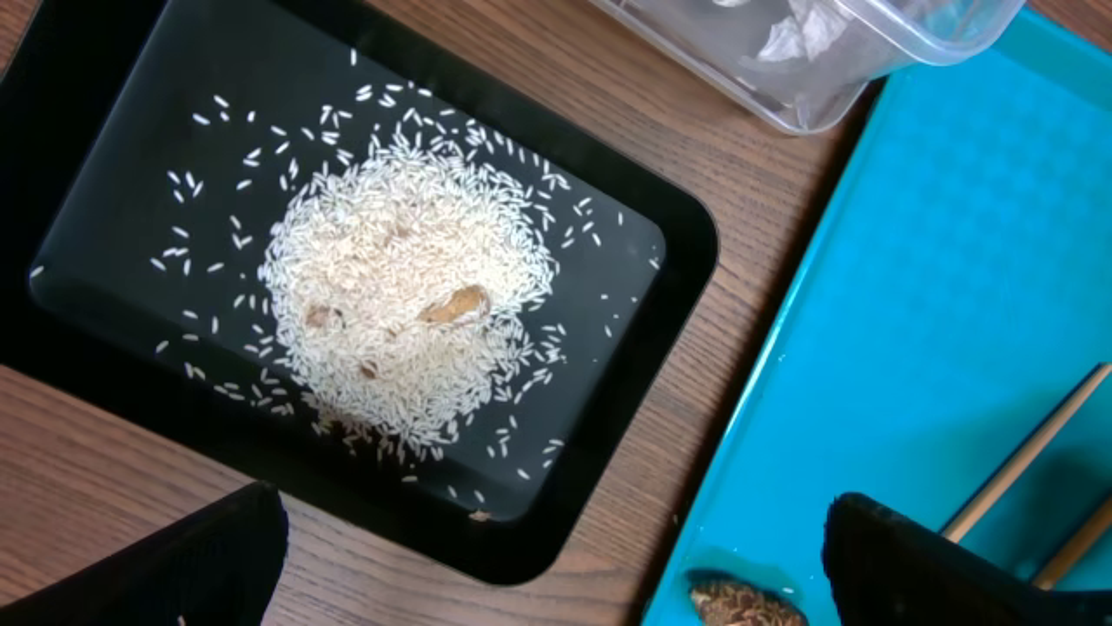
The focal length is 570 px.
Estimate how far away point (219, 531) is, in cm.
7.7
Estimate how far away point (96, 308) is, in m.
0.247
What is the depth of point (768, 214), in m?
0.279
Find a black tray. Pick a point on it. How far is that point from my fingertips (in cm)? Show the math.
Where the fingertips would meet: pixel (551, 514), depth ≈ 9.5 cm
Black tray: pixel (687, 246), depth ≈ 25.5 cm
Forward = object depth − fingertip depth = 25.5 − 9.5 = 16.0 cm
Right of the fingertips ≈ 5.9 cm
Down from the fingertips ≈ -6.5 cm
Total distance = √(forward² + right² + down²) = √(16.0² + 5.9² + (-6.5)²) = 18.2 cm
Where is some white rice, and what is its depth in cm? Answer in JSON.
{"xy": [409, 287], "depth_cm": 24.9}
